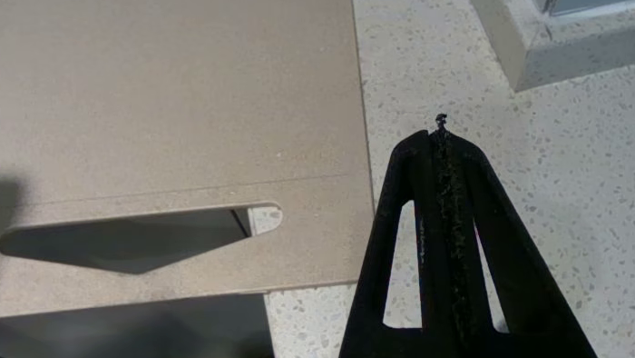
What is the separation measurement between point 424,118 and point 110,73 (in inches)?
7.90

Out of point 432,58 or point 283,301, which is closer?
point 283,301

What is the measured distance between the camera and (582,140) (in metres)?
0.33

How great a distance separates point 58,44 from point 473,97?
0.27 meters

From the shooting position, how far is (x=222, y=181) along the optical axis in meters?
0.34

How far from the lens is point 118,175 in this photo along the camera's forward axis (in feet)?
1.14

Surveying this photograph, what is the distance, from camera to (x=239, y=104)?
0.36 meters

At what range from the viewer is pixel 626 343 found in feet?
0.86

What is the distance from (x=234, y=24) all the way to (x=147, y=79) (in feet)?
0.22

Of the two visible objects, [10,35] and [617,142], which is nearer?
[617,142]

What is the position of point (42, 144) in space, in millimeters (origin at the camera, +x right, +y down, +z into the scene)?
(-162, -21, 365)

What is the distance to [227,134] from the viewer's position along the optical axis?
35.1cm

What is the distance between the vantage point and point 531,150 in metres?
0.33

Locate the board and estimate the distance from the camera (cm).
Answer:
[161, 52], 38.9 cm

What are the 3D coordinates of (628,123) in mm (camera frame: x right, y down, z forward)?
(188, -34, 337)

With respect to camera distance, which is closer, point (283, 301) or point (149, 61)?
point (283, 301)

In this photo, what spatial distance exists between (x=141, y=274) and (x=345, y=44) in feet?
0.61

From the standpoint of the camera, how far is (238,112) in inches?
14.13
